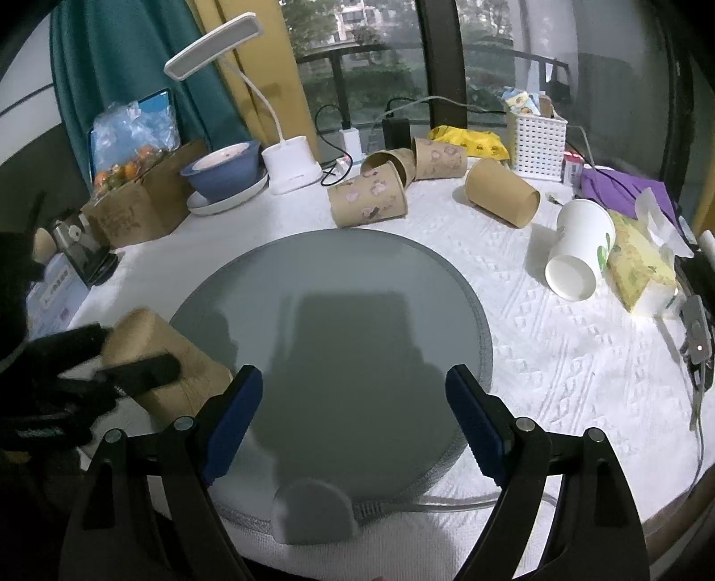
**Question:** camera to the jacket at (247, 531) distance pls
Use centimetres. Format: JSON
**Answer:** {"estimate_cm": null}

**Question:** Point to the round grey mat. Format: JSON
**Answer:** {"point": [357, 313]}

